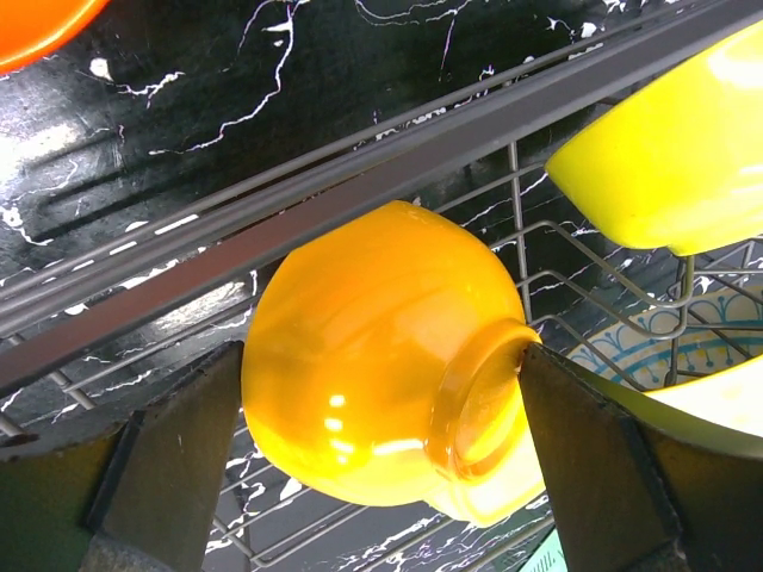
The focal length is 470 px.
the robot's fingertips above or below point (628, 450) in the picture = above
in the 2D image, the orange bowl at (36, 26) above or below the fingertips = above
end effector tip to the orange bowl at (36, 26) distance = 115mm
